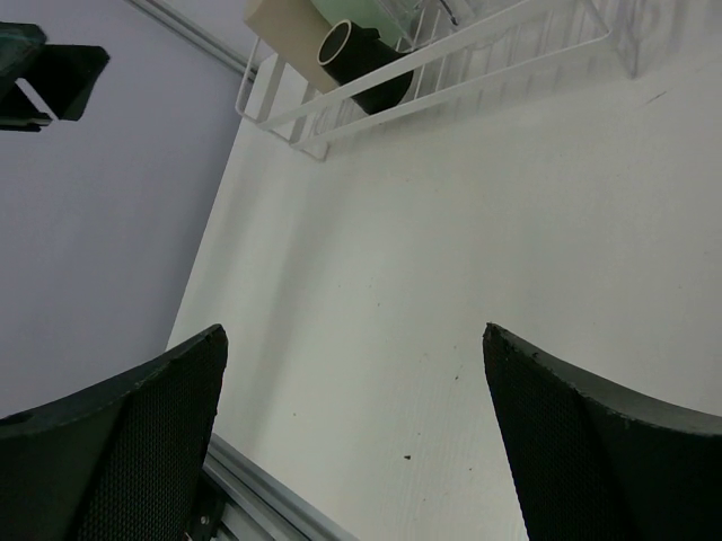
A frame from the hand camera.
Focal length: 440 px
Tell me how much farther the gripper must advance to line up with the dish rack at column 530, row 36. Use centimetres. Roughly is fine.
Answer:
35 centimetres
For alignment with the dish rack at column 530, row 36, would you move the gripper left or right?
Answer:
right
